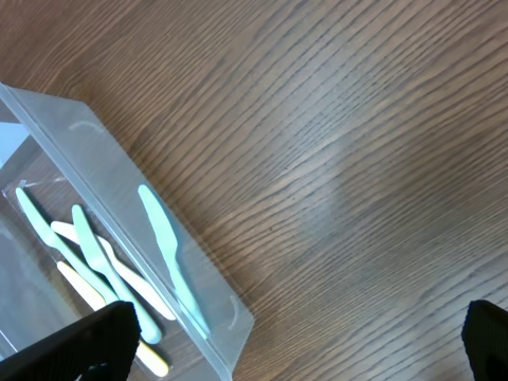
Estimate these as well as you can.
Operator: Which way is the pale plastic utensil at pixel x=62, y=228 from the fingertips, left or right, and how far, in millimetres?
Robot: left 261 millimeters
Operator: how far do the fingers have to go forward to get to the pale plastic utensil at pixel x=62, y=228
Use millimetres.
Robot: 253 millimeters
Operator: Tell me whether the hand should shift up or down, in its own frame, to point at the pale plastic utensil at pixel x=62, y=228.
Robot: down
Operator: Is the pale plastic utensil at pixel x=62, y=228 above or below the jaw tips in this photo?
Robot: above
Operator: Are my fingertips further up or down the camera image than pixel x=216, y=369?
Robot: up
